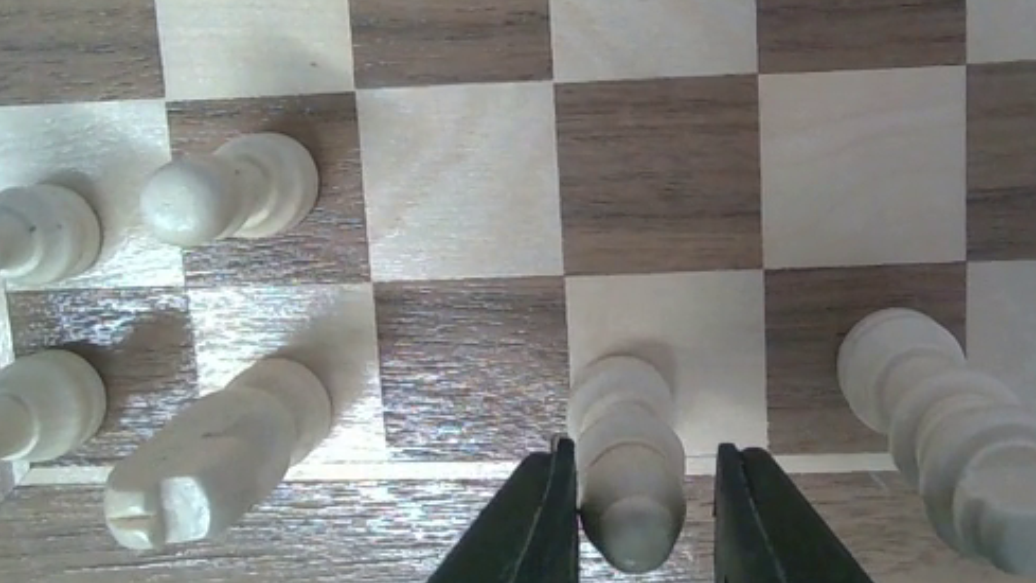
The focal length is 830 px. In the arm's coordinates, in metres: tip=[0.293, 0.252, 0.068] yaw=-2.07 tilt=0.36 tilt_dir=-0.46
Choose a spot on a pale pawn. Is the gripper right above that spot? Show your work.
Pale pawn: at (34, 234)
Going straight down, the gripper lands at: (646, 492)
Offset right in the picture ~ -0.091 m
Offset up in the picture ~ 0.027 m
Picture right, in the arm's axes = (cos(yaw), sin(yaw)) = (cos(-2.07), sin(-2.07)) = (-0.479, -0.878)
Picture up, in the arm's axes = (-sin(yaw), cos(yaw)) = (0.878, -0.479)
Move = offset right * picture right + offset up * picture up = -0.091 * (-0.479, -0.878) + 0.027 * (0.878, -0.479) = (0.067, 0.067) m
Target = tip + move = (0.293, 0.252) + (0.067, 0.067) = (0.360, 0.319) m
Length of the move = sqrt(0.067**2 + 0.067**2) = 0.095 m
Lined up (within 0.02 m)? 0.095 >= 0.02, so no
